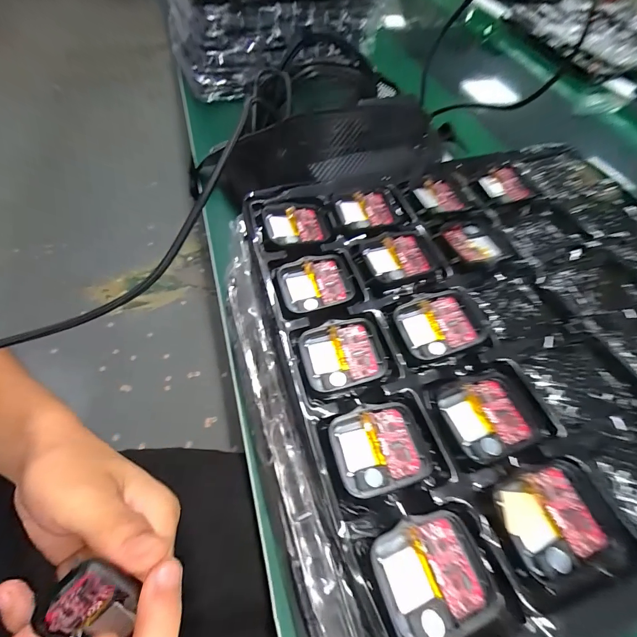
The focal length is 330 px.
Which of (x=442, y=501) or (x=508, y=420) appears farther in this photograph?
(x=508, y=420)

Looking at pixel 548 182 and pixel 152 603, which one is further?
pixel 548 182

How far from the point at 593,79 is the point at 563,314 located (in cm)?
70.3

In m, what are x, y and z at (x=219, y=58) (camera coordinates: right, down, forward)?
(-0.139, -0.365, 0.456)

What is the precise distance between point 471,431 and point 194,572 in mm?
282

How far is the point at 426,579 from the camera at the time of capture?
13.5cm

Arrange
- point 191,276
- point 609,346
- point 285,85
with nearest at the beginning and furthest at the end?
point 609,346 < point 285,85 < point 191,276

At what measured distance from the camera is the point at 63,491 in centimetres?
16.5

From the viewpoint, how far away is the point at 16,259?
1215 millimetres

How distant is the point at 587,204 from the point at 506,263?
106mm

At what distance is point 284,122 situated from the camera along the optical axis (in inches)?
12.94

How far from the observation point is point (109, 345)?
1052 mm

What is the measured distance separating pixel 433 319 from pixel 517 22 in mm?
933

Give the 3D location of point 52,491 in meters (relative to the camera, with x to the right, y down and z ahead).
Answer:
(-0.132, 0.086, 0.165)

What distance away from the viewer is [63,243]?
1272 mm

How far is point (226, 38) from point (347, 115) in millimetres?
268

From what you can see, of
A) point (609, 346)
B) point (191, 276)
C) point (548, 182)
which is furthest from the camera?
point (191, 276)

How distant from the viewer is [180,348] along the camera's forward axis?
3.483 ft

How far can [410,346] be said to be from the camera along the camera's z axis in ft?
0.60

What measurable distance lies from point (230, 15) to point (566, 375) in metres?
0.55

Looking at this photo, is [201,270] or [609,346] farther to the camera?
[201,270]

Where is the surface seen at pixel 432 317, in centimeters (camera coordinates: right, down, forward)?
(6.6, -0.1, 19.2)

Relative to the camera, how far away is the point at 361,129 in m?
0.34
